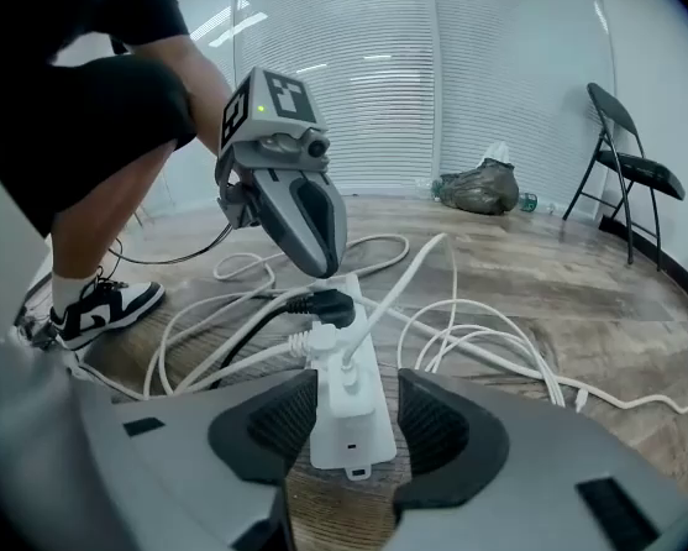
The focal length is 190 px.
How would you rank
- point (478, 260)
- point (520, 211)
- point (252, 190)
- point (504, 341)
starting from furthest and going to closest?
point (520, 211) > point (478, 260) > point (504, 341) > point (252, 190)

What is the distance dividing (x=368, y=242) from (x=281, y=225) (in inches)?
12.14

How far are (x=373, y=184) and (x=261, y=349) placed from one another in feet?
3.210

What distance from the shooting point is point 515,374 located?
0.138 meters

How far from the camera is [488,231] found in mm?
446

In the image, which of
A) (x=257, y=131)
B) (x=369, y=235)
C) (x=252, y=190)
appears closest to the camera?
(x=257, y=131)

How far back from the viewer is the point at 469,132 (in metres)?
0.661

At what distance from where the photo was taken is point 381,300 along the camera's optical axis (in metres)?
0.262

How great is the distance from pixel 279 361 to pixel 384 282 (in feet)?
0.632

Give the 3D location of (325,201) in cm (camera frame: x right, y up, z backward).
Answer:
(-1.9, 7.3, -17.8)

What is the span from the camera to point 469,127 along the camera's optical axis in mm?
648

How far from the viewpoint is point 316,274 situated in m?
0.152

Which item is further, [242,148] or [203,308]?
[203,308]

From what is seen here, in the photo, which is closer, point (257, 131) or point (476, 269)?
point (257, 131)

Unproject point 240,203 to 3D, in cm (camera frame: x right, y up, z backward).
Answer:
(-10.5, 7.2, -17.0)

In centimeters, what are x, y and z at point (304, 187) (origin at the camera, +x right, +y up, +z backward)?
(-3.8, 8.4, -16.8)

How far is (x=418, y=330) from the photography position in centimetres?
20.9

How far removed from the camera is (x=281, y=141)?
138mm

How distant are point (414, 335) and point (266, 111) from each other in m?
0.259

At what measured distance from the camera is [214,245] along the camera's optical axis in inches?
20.78

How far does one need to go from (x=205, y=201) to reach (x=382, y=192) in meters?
1.340

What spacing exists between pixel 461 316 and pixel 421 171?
89.0 cm
